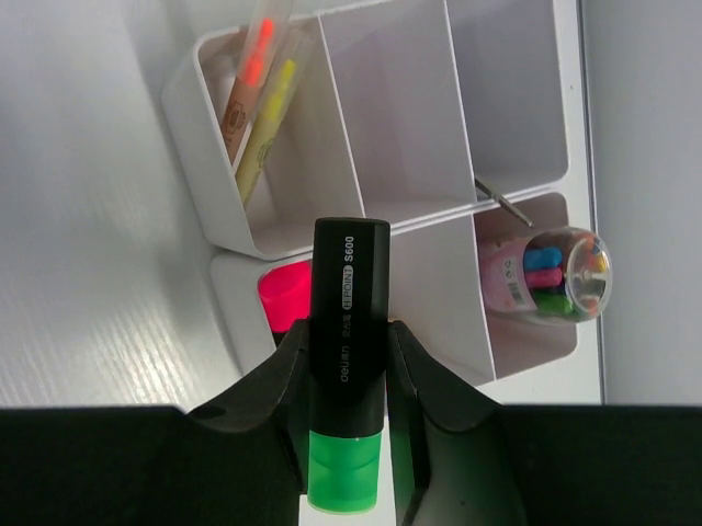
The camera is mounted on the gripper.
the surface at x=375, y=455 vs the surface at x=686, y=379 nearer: the surface at x=375, y=455
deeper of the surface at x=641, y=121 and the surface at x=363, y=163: the surface at x=641, y=121
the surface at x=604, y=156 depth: 546 mm
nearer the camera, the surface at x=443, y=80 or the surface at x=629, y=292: the surface at x=443, y=80
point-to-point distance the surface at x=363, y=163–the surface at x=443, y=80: 82 mm
